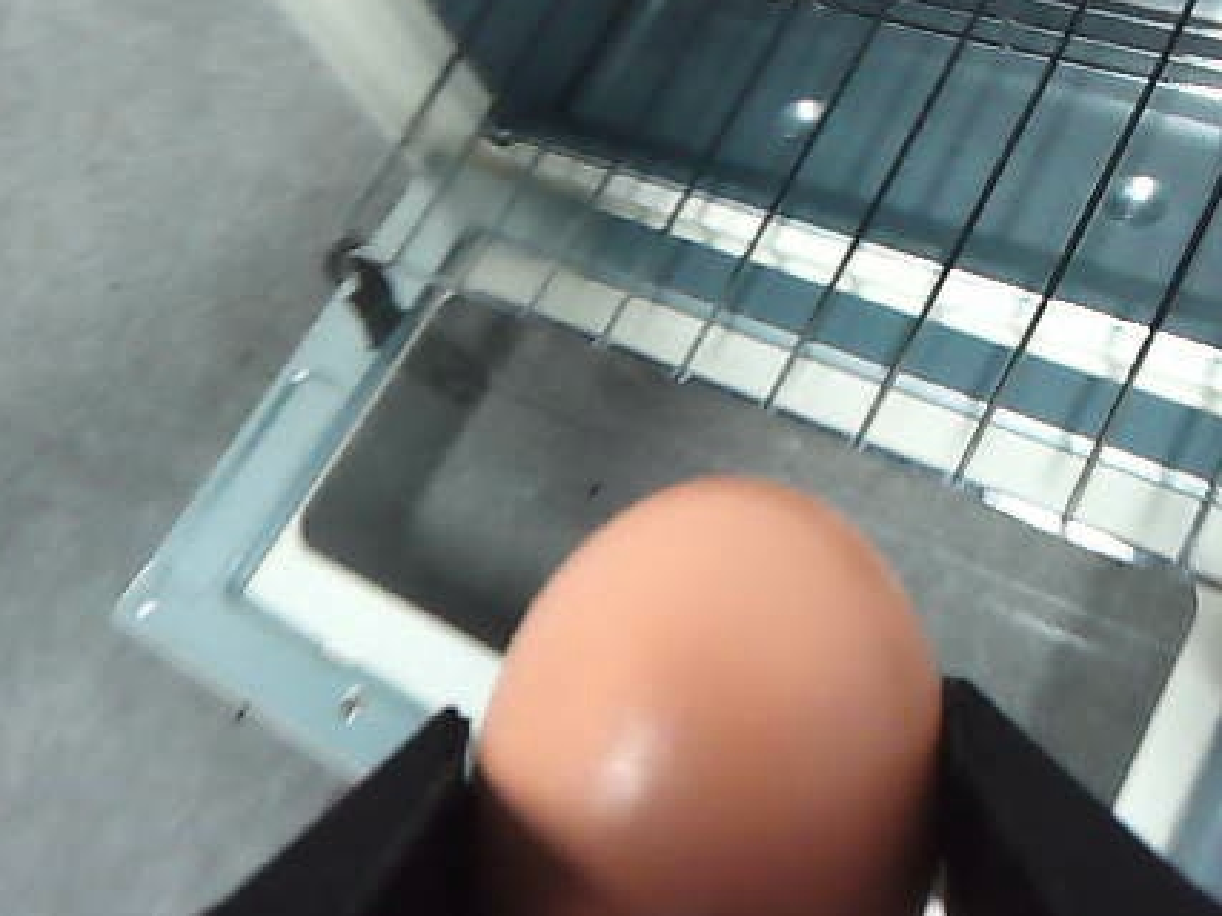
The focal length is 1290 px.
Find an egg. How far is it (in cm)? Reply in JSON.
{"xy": [705, 845], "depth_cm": 9.8}
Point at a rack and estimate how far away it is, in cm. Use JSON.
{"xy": [1080, 196], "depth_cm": 35.0}
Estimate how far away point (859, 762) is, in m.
0.102
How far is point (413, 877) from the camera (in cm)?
9.6
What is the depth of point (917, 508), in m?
0.349
